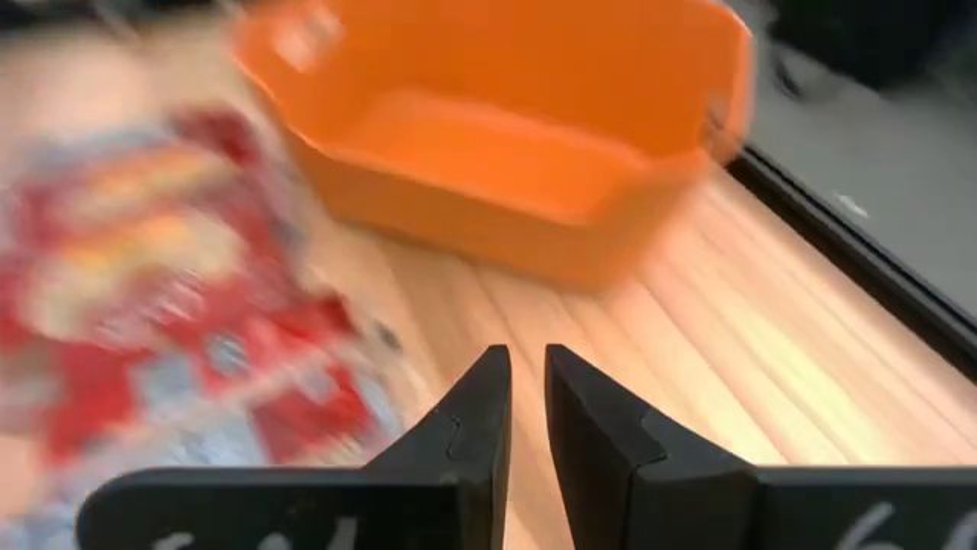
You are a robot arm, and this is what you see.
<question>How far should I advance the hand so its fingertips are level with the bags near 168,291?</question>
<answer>approximately 7.0 inches</answer>
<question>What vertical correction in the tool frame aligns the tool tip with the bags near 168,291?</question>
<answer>down: 2.2 inches</answer>
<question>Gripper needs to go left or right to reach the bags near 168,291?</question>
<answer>left</answer>
